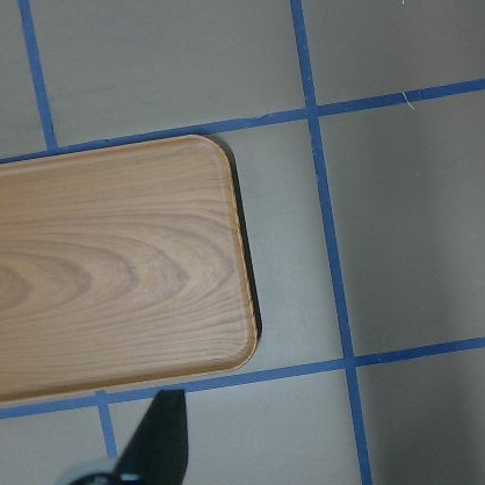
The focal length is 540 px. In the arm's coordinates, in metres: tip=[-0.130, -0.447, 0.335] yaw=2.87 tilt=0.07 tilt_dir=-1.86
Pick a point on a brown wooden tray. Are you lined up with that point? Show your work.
Brown wooden tray: at (88, 270)
Spot straight below the gripper: (320, 252)
Offset right in the picture ≈ -0.219 m
Offset up in the picture ≈ -0.013 m
Picture right, in the arm's axes = (cos(yaw), sin(yaw)) = (cos(2.87), sin(2.87)) = (-0.963, 0.268)
Picture up, in the arm's axes = (-sin(yaw), cos(yaw)) = (-0.268, -0.963)
Move = offset right · picture right + offset up · picture up = -0.219 · (-0.963, 0.268) + (-0.013) · (-0.268, -0.963) = (0.214, -0.046) m
New position = tip + move = (-0.130, -0.447) + (0.214, -0.046) = (0.084, -0.493) m
Length of the move = √(0.214² + (-0.046)²) = 0.219 m
Lined up (within 0.02 m)? 0.219 ≥ 0.02, so no
